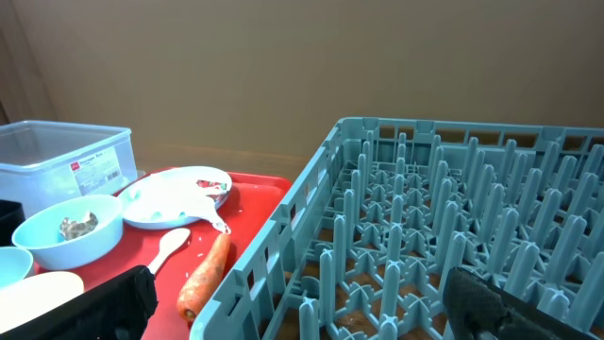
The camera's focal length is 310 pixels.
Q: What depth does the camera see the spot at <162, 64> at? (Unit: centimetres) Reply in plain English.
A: The spot at <162, 64> sits 67.5 centimetres from the camera.
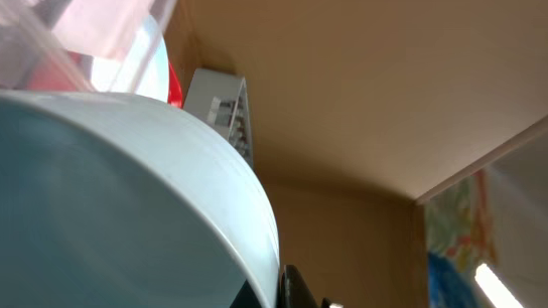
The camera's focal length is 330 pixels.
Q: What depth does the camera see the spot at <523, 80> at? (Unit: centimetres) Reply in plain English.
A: The spot at <523, 80> sits 58.5 centimetres from the camera.
